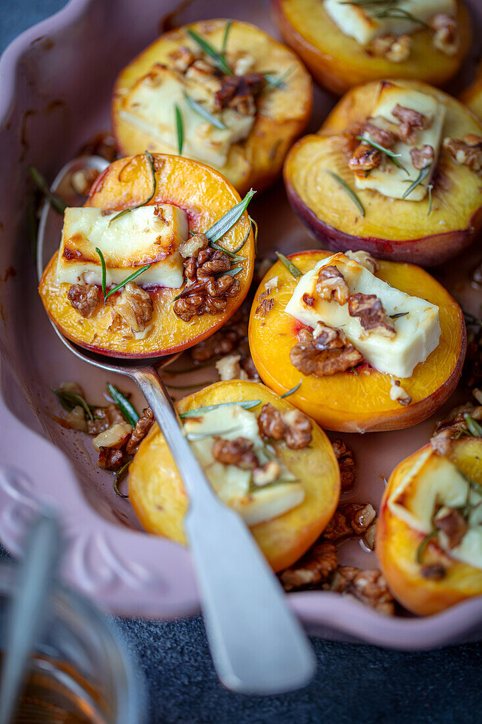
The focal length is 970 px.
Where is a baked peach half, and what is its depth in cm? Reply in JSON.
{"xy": [358, 340], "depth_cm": 32.9}
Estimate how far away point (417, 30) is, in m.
0.395
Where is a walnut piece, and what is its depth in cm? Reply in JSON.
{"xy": [311, 567], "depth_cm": 32.6}
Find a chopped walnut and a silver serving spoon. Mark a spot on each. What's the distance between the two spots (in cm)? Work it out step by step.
Chopped walnut: pixel (364, 587), depth ≈ 32.0 cm
Silver serving spoon: pixel (214, 540), depth ≈ 29.1 cm
Gap across the image ≈ 5.3 cm
Depth gap = 32.0 − 29.1 = 2.9 cm
Straight-line distance = √(gap across the image² + depth gap²) = √(5.3² + 2.9²) = 6.0 cm
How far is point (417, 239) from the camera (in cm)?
36.0
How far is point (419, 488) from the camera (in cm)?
30.8
